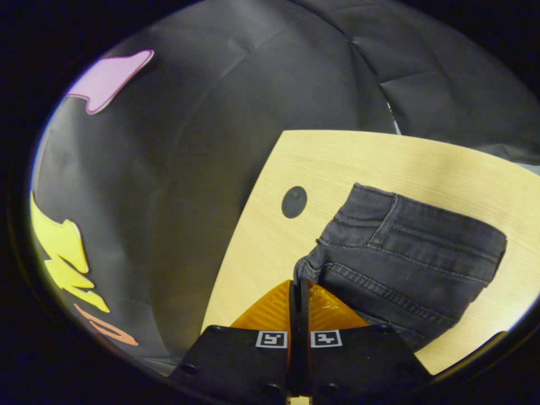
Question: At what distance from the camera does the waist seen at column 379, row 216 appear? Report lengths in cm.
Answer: The camera is 15.0 centimetres from the waist seen at column 379, row 216.

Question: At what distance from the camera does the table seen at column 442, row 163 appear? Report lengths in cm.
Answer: The camera is 11.1 centimetres from the table seen at column 442, row 163.

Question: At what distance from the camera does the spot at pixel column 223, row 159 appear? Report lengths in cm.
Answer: The camera is 32.4 centimetres from the spot at pixel column 223, row 159.

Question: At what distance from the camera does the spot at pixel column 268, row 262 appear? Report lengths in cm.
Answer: The camera is 28.1 centimetres from the spot at pixel column 268, row 262.

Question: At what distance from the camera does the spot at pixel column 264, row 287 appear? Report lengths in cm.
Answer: The camera is 27.1 centimetres from the spot at pixel column 264, row 287.

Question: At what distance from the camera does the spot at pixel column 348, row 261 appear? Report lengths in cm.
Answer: The camera is 15.2 centimetres from the spot at pixel column 348, row 261.

